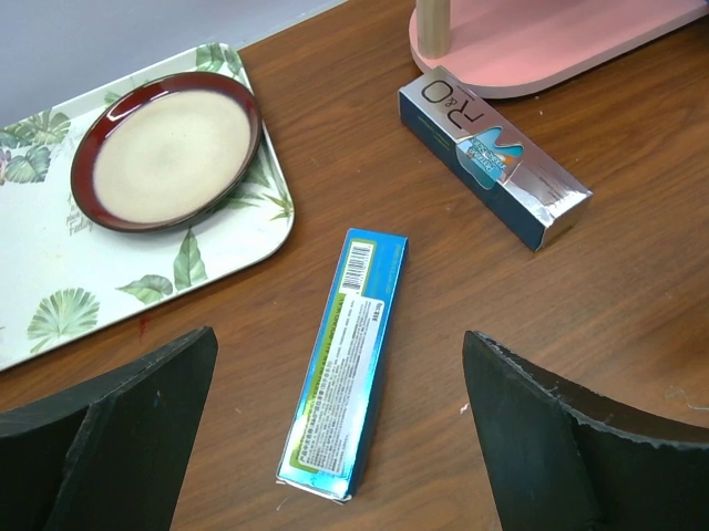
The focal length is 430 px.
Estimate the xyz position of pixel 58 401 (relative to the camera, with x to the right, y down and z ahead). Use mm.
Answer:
(-60, 26, 84)

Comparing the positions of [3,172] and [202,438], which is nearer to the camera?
[202,438]

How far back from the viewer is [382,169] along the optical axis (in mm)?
408

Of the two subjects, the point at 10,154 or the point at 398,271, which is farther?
the point at 10,154

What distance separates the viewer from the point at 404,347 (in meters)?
0.336

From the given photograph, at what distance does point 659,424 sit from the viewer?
0.242ft

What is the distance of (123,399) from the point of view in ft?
0.290

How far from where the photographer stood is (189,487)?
1.051 ft

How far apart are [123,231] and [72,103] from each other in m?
0.234

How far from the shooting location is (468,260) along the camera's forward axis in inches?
14.05

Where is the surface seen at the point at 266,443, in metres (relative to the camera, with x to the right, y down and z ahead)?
(-0.072, 0.131, 0.324)

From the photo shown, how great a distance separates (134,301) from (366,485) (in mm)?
257

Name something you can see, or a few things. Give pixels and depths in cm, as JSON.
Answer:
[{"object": "blue carton", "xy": [343, 360], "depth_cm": 30.0}, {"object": "silver carton", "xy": [493, 162], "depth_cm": 34.5}]

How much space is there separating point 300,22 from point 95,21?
0.224m

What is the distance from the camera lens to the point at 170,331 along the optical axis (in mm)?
377

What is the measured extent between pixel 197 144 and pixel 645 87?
437 mm

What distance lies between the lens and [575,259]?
13.46 inches

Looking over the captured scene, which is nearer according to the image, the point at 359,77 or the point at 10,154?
the point at 359,77
